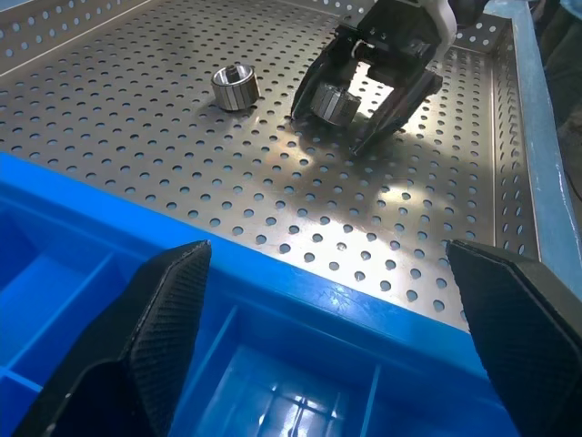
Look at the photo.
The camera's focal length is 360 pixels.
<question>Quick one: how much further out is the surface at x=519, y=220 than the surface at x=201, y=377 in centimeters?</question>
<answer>The surface at x=519, y=220 sits 8.8 centimeters further back.</answer>
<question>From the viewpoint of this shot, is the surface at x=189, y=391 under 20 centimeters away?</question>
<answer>yes</answer>
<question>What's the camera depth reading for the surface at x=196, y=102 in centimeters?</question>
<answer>29.7 centimeters.</answer>
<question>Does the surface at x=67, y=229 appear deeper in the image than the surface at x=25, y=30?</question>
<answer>no</answer>
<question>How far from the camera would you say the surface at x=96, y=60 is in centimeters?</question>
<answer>About 32.2 centimeters from the camera.</answer>
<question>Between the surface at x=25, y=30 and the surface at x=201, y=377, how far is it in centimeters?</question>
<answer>About 35.0 centimeters apart.</answer>
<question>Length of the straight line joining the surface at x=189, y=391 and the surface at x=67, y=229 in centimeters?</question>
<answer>It's about 8.4 centimeters.</answer>
